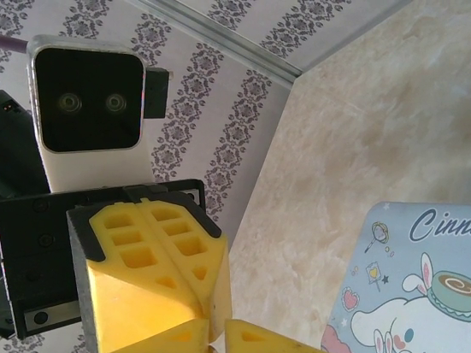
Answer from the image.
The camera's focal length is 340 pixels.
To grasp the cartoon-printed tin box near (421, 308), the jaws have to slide right.
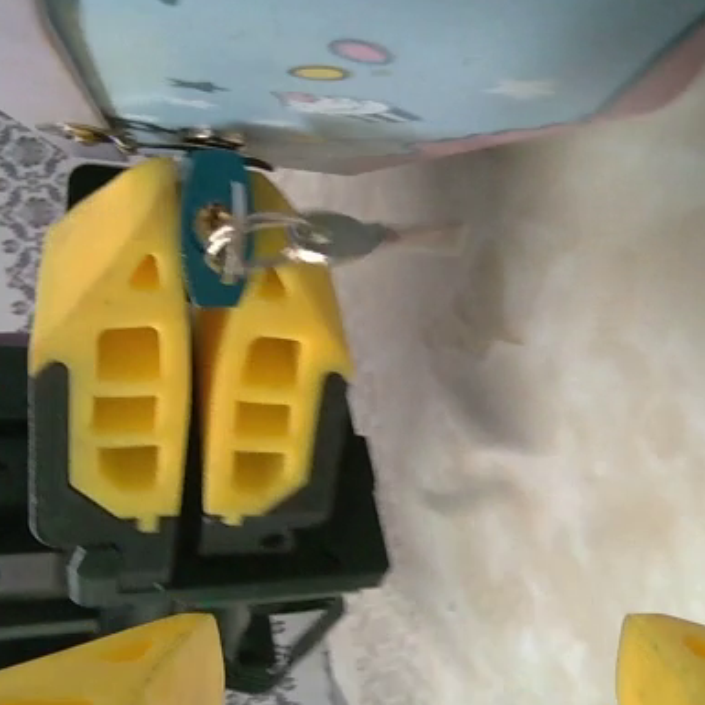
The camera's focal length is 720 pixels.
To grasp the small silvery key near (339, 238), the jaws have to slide left.
